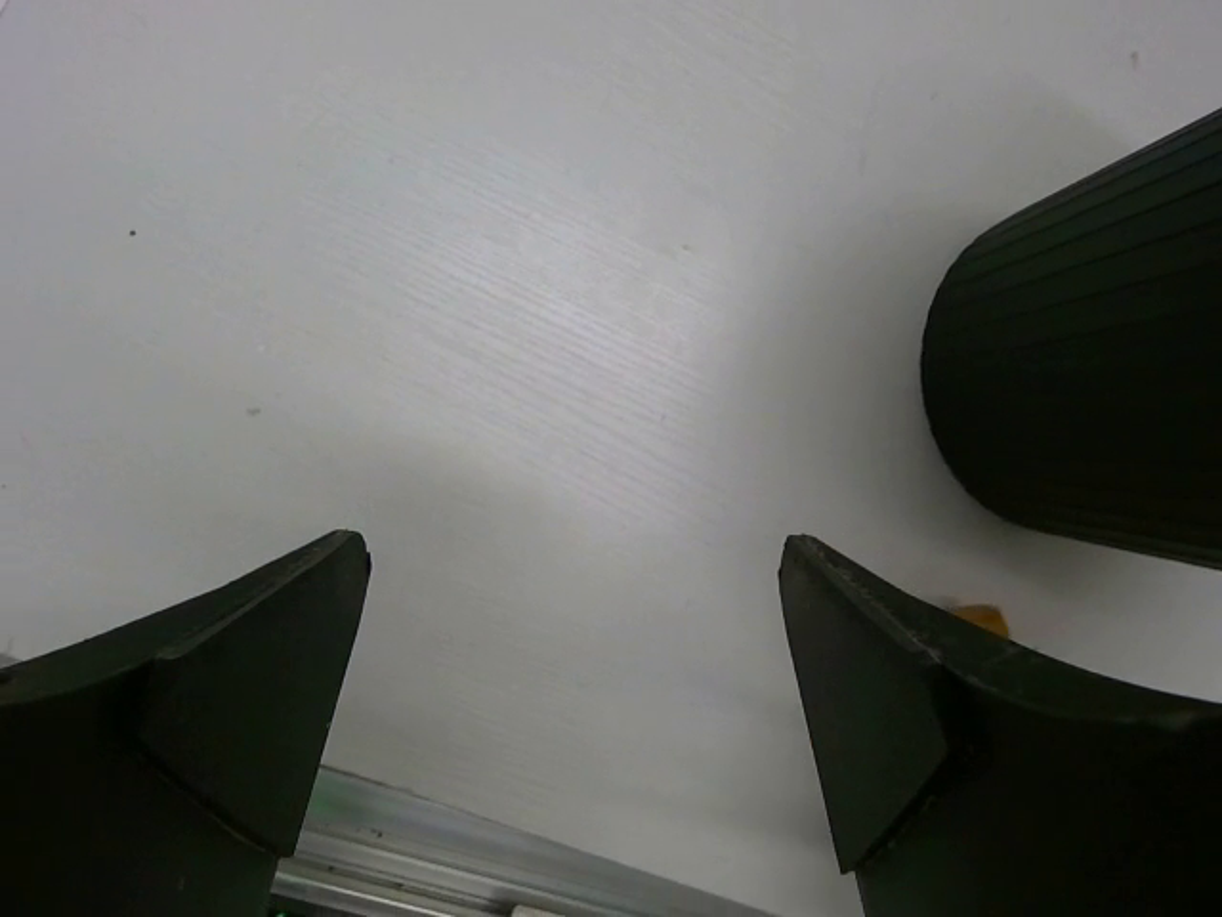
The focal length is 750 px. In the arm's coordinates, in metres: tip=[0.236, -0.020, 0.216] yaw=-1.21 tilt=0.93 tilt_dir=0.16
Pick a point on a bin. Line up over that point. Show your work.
Bin: at (1089, 363)
Where the gripper would land: (471, 506)
Gap right in the picture ≈ 0.223 m
Gap up in the picture ≈ 0.059 m
Picture right, in the arm's axes = (cos(yaw), sin(yaw)) = (cos(-1.21), sin(-1.21)) = (0.353, -0.936)
Picture up, in the arm's axes = (-sin(yaw), cos(yaw)) = (0.936, 0.353)
Move = gap right × picture right + gap up × picture up = 0.223 × (0.353, -0.936) + 0.059 × (0.936, 0.353) = (0.134, -0.188) m
New position = tip + move = (0.236, -0.020) + (0.134, -0.188) = (0.370, -0.208) m
Distance to move = √(0.134² + (-0.188)²) = 0.231 m
Lined up to begin with (within 0.02 m)? 0.231 ≥ 0.02, so no
